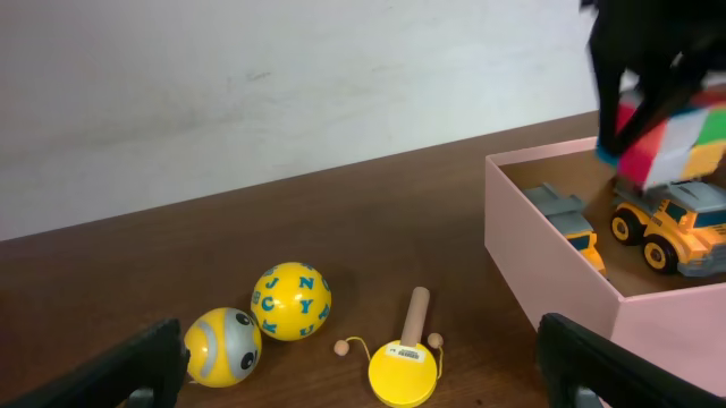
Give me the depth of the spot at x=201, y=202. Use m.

0.595

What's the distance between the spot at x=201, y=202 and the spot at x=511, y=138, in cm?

52.1

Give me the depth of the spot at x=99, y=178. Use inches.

22.4

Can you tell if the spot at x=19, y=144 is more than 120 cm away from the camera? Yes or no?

no

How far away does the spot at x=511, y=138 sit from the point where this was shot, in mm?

615

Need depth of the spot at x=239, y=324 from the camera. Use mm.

273

